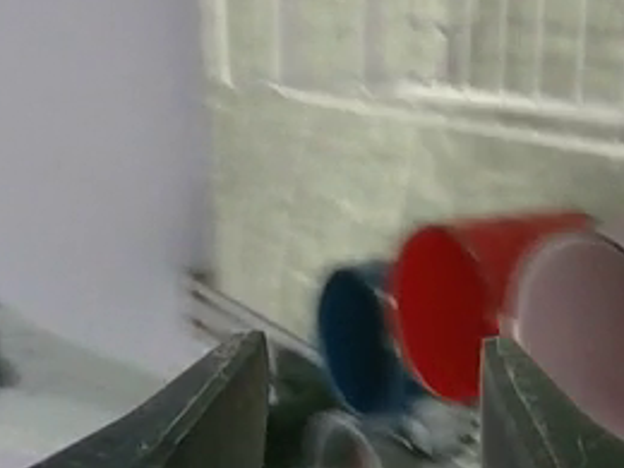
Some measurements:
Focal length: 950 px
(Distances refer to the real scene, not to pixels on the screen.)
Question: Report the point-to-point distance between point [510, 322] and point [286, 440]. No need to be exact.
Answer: About 305mm.

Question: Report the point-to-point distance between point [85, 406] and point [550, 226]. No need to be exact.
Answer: About 266mm.

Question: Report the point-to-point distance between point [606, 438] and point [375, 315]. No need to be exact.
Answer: About 462mm.

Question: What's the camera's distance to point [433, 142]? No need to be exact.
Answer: About 577mm.

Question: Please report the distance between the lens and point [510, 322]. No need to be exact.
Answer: About 407mm.

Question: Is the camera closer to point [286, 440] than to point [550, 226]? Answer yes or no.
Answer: No.

